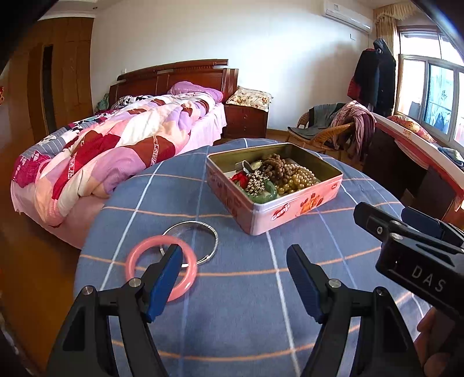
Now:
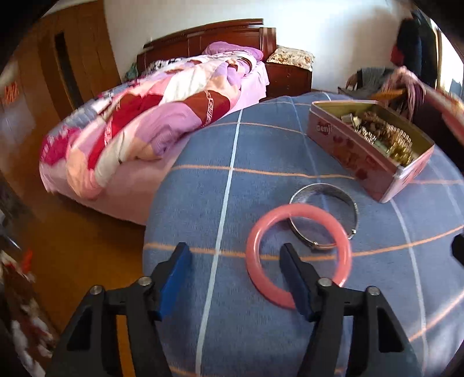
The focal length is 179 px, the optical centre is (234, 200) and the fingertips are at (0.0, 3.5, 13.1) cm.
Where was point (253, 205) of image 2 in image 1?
[141, 236]
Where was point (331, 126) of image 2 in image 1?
[215, 174]
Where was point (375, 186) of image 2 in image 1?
[243, 222]
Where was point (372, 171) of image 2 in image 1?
[239, 209]
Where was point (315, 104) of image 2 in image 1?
[210, 156]
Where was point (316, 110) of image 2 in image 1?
[208, 162]
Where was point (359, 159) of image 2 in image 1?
[231, 200]
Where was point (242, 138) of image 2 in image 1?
[152, 187]
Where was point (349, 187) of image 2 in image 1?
[222, 224]
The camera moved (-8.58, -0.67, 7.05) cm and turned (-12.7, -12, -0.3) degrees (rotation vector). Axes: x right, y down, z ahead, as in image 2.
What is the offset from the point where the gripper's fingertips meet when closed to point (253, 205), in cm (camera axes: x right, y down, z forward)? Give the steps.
In image 1: (141, 236)
Lens distortion: too large to triangulate
Estimated depth ~ 14.5 cm
Right of the camera = (x - centre x) * depth / focal length = (253 - 234) * 14.5 / 179 = 1.5 cm
Down from the camera = (y - centre y) * depth / focal length = (205 - 200) * 14.5 / 179 = 0.4 cm
From the fingertips = (right, down, depth) - fingertips = (1.5, 0.4, 14.5) - (0.0, 3.5, 13.1) = (1.5, -3.1, 1.4) cm
If I closed now, would that point be between the fingertips? no
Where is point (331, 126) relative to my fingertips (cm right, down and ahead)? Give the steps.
In image 1: (215, 174)
Lens distortion: too large to triangulate
Estimated depth ~ 17.6 cm
Right of the camera ~ 11.6 cm
Down from the camera ~ -8.8 cm
From the fingertips = (right, down, depth) - fingertips = (11.6, -8.8, 17.6) - (0.0, 3.5, 13.1) = (11.6, -12.3, 4.5) cm
If I closed now, would that point be between the fingertips? no
